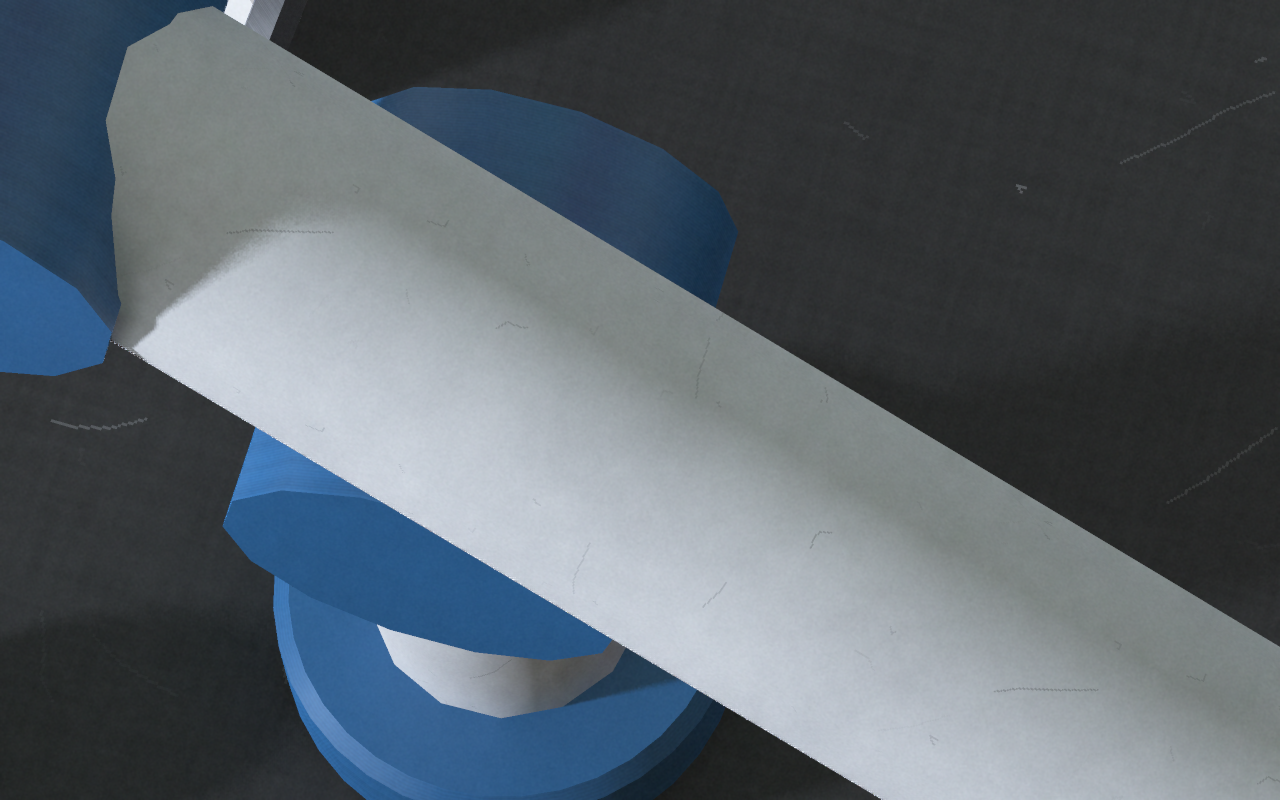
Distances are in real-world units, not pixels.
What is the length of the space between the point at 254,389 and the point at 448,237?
0.157 ft

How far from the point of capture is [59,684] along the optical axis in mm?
1150

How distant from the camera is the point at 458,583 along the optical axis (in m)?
0.972

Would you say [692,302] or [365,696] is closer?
[692,302]

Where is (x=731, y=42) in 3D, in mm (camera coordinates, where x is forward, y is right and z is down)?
(1211, 24, -93)

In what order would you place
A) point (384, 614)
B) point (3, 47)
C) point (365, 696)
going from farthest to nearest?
point (365, 696), point (384, 614), point (3, 47)

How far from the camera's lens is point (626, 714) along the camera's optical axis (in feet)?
3.639

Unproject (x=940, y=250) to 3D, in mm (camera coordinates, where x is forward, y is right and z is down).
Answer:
(1189, 77, -38)

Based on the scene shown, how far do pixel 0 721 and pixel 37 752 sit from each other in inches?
0.49

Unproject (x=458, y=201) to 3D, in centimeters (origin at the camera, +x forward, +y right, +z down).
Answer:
(89.2, -3.5, -3.8)

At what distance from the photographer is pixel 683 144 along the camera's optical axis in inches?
47.27

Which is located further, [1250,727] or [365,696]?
[365,696]

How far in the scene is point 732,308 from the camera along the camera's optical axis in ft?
3.885

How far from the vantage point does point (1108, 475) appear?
3.828ft

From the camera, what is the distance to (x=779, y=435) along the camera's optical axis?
2.916 ft

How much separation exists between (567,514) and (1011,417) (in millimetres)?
306

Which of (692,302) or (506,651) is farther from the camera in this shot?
(506,651)

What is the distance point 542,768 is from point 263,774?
3.09 inches

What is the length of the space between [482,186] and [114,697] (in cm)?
29.2

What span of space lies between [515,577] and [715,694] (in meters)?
0.045

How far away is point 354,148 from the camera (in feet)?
2.916

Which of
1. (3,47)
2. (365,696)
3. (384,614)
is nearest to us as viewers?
(3,47)

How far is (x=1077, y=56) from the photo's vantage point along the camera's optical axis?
1.208 m
